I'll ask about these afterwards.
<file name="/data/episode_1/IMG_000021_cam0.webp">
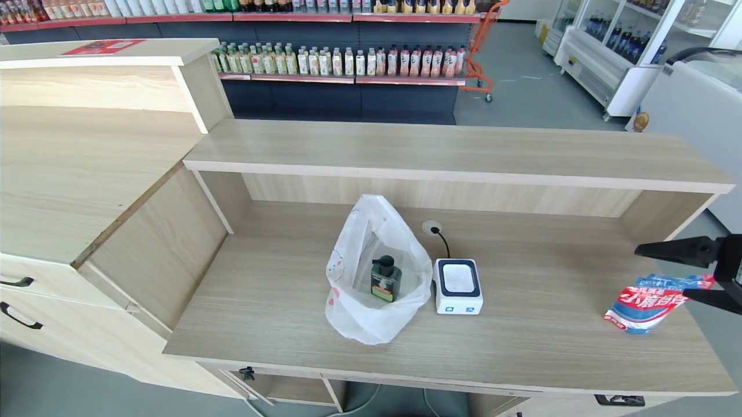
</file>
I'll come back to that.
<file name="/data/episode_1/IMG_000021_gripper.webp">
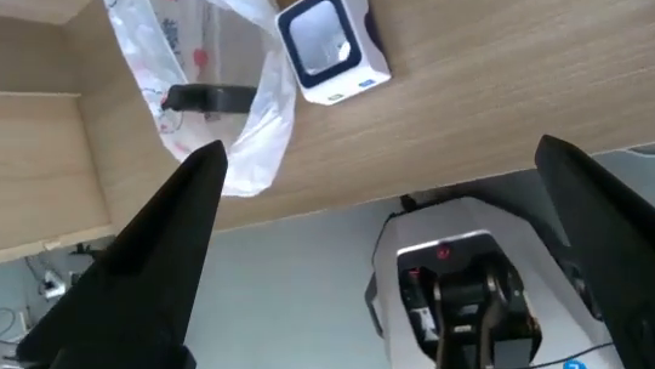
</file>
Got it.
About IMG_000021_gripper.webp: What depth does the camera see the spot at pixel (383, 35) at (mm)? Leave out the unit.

436

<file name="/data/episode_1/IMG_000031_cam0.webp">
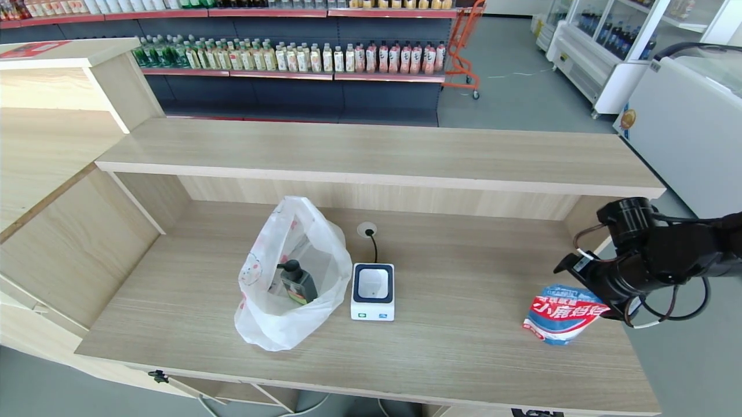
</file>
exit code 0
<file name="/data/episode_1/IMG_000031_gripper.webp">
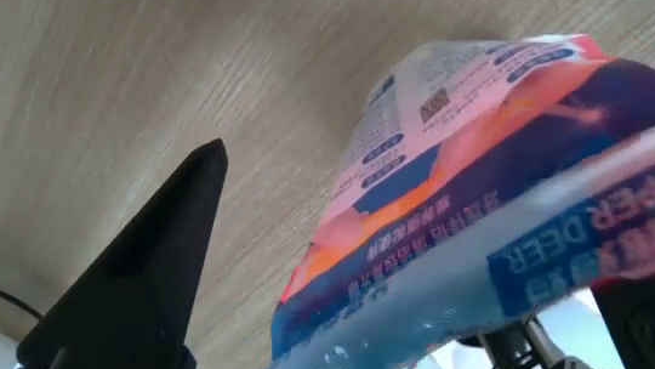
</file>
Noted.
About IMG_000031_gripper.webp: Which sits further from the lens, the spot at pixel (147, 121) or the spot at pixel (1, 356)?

spot at pixel (1, 356)

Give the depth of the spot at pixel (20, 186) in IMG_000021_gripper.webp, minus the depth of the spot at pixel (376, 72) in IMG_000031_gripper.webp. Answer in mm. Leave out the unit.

537

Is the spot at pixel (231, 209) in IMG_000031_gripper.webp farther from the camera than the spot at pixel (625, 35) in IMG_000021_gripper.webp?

no

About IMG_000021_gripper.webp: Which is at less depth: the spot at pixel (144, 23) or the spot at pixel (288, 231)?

spot at pixel (144, 23)

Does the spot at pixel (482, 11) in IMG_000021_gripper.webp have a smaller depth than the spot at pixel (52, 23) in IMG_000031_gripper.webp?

no

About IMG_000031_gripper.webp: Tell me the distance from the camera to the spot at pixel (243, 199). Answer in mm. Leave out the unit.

262

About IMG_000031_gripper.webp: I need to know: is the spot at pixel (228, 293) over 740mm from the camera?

no

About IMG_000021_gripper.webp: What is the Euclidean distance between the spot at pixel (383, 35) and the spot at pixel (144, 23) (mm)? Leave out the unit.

321

